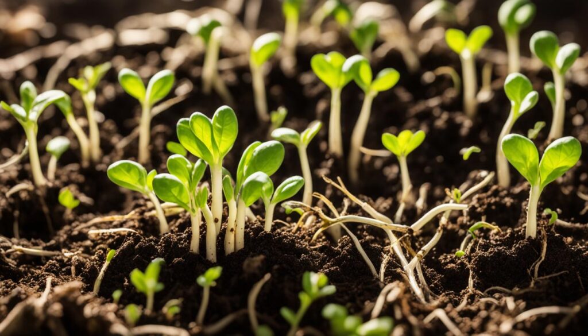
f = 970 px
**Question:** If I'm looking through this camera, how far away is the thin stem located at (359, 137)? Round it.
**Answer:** 32 cm

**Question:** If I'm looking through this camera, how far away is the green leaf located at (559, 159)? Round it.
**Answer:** 26 cm

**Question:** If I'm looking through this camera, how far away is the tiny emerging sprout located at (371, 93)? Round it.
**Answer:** 31 cm

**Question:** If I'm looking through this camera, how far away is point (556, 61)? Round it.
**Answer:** 30 cm

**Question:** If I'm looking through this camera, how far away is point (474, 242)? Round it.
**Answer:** 28 cm

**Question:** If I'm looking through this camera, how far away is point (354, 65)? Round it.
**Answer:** 29 cm

